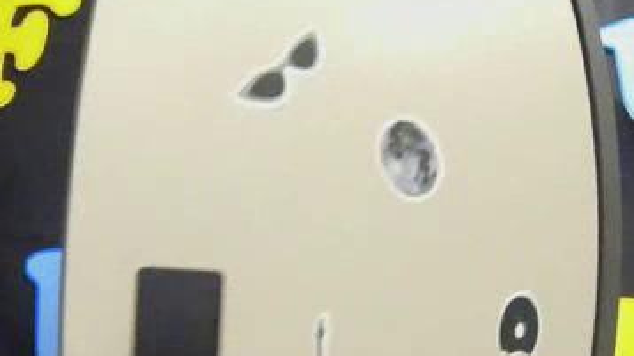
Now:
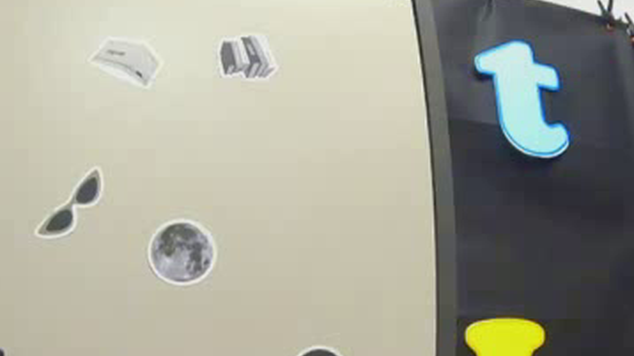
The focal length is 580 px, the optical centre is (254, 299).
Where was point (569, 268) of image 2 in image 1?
out of view
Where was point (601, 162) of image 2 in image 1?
out of view
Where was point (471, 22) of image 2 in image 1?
out of view
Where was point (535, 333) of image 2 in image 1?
out of view
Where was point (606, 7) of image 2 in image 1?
out of view
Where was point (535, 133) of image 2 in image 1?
out of view
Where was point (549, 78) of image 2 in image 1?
out of view
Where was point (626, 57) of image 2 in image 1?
out of view
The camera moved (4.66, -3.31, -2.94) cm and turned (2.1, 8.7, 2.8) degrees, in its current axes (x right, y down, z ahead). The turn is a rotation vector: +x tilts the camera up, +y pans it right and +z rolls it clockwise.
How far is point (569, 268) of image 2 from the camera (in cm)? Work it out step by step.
Same point in image 1: out of view, so can't triangulate
Estimated depth ≈ 90.1 cm
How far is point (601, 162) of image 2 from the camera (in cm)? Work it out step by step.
Same point in image 1: out of view, so can't triangulate
Estimated depth ≈ 90.4 cm
